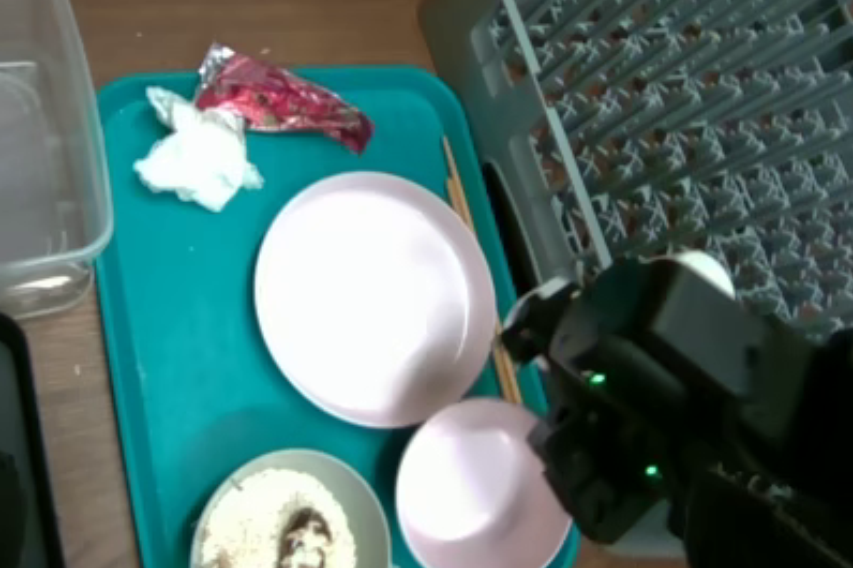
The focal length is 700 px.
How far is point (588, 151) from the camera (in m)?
0.614
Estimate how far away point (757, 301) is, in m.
0.635
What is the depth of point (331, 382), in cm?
48.6
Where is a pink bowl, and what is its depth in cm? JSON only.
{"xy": [483, 521], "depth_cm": 47.8}
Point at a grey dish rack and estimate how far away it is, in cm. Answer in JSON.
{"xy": [680, 65], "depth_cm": 67.7}
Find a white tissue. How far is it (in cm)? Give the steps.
Position in the image: (198, 166)
Endpoints: (182, 200), (213, 109)
Span in pixels = sqrt((213 - 182)^2 + (200 - 109)^2) = 96 px
Real span ≈ 6.7 cm
Distance = focal length * real span / span in pixels = 700 * 6.7 / 96 = 48.9 cm
